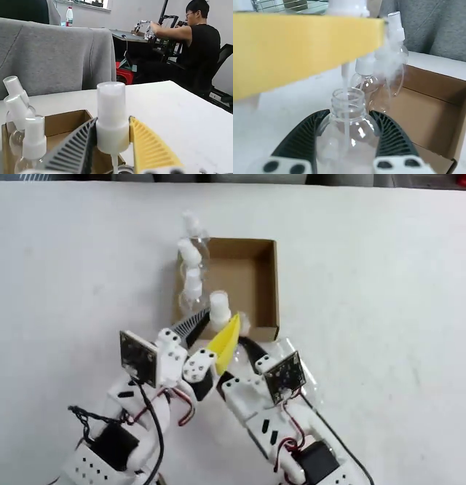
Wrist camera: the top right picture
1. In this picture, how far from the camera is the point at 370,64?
~18.4 centimetres
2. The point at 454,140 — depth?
~20.5 centimetres
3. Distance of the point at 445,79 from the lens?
~28.3 centimetres
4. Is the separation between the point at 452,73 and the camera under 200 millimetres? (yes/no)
no
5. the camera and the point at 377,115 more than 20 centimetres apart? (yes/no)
no
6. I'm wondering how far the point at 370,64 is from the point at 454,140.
~14.3 centimetres
